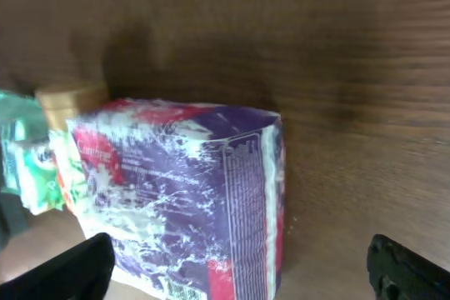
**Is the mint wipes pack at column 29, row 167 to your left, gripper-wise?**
Yes.

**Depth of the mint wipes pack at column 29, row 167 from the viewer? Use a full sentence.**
From the lens, the mint wipes pack at column 29, row 167 is about 0.251 meters away.

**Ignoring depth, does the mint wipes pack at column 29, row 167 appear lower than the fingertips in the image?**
No.

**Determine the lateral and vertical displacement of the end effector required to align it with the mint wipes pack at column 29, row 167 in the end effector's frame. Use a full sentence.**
Move the gripper 0.197 meters to the left and 0.048 meters down.

